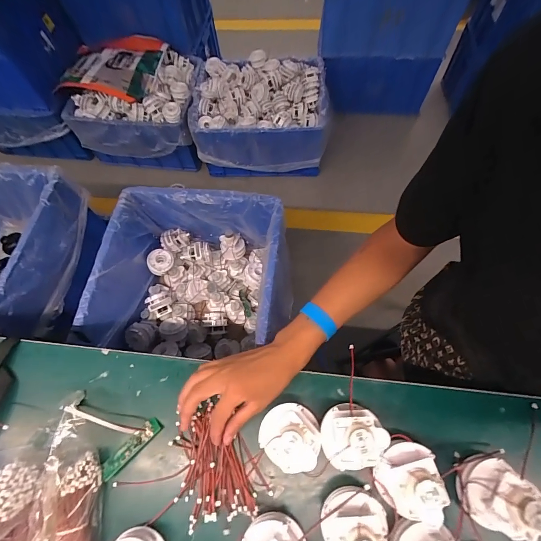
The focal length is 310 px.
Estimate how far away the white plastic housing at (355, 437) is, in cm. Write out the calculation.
Edge pixels: (320, 437), (390, 437)
Actual size ≈ 7.8 cm
Size in pixels = 390 - 320 = 70 px
Depth = focal length × actual size / size in pixels = 310 × 7.8 / 70 = 34.5 cm
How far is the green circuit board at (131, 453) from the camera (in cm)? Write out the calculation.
Edge pixels: (102, 476), (159, 421)
Actual size ≈ 10.0 cm
Size in pixels = √((159 - 102)² + (476 - 421)²) = 79 px
Depth = focal length × actual size / size in pixels = 310 × 10.0 / 79 = 39.2 cm
